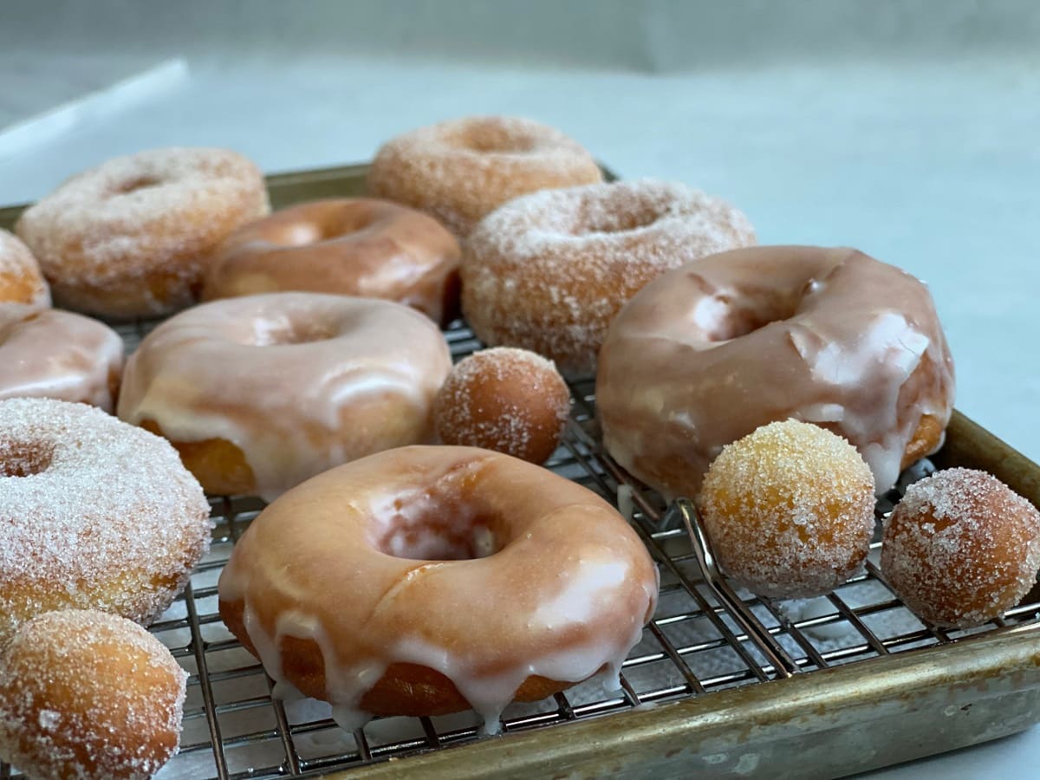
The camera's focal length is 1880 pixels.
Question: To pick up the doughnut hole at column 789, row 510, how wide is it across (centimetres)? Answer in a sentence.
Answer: Measured across, the doughnut hole at column 789, row 510 comes to 3.7 cm.

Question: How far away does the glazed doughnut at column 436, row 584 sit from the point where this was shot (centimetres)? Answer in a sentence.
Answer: The distance from the camera to the glazed doughnut at column 436, row 584 is 37.7 cm.

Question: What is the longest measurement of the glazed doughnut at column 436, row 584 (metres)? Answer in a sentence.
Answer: The estimated length of the glazed doughnut at column 436, row 584 is 0.088 m.

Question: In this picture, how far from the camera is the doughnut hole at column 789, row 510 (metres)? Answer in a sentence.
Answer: The doughnut hole at column 789, row 510 sits 0.395 m from the camera.

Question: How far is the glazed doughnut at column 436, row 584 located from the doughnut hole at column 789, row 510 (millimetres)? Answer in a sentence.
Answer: The real-world distance between the glazed doughnut at column 436, row 584 and the doughnut hole at column 789, row 510 is approximately 77 mm.

